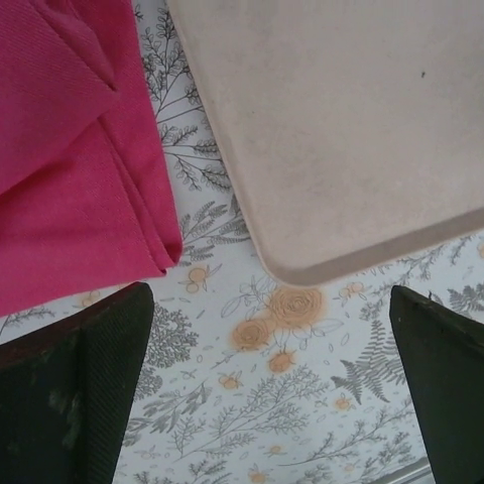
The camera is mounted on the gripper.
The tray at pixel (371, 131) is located 14.4 centimeters from the end effector's fingertips.
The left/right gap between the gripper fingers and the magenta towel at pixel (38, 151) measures 10.9 centimeters left.
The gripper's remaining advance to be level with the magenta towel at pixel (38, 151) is 6.8 centimeters.
